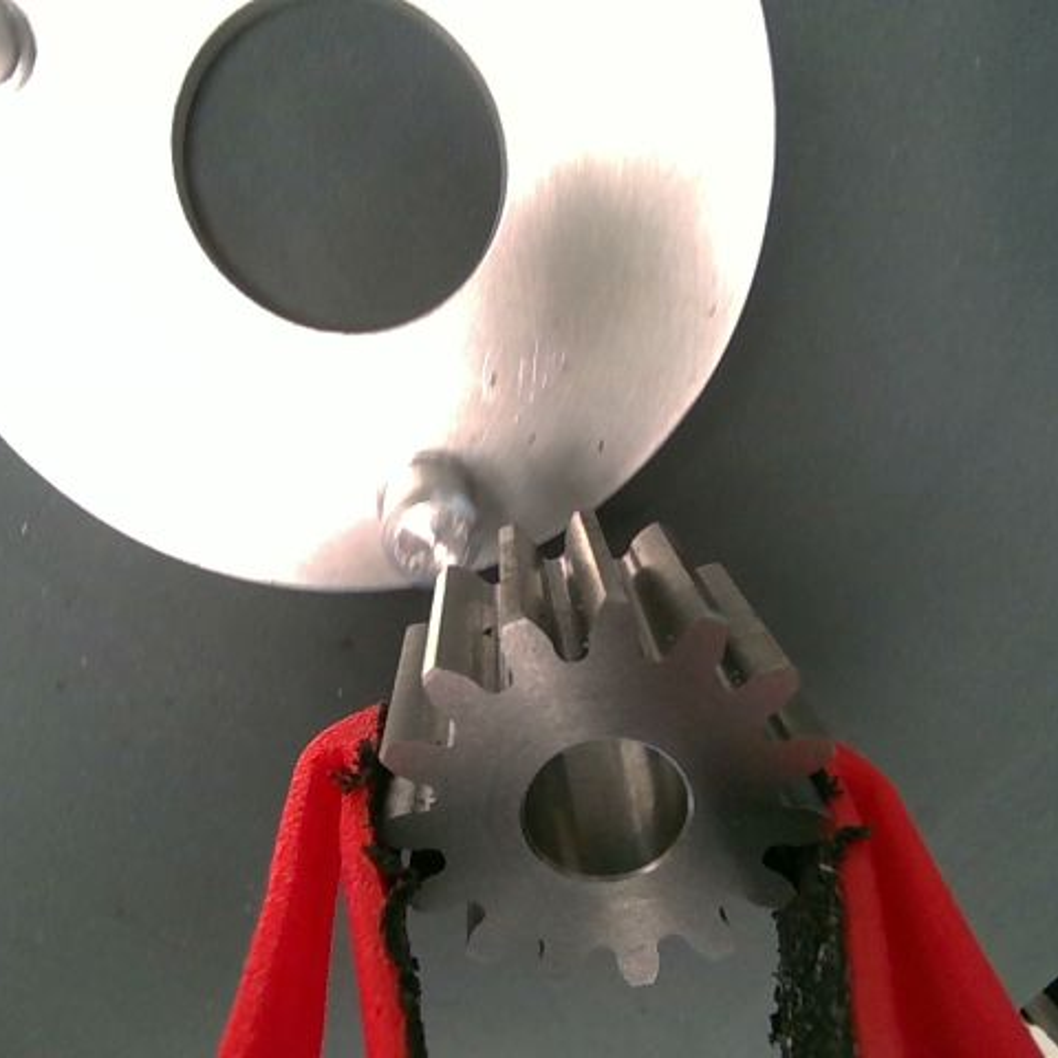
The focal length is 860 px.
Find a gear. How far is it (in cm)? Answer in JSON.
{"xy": [662, 737], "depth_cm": 7.5}
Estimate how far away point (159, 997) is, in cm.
17.8
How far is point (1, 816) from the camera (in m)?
0.161
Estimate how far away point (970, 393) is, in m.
0.160
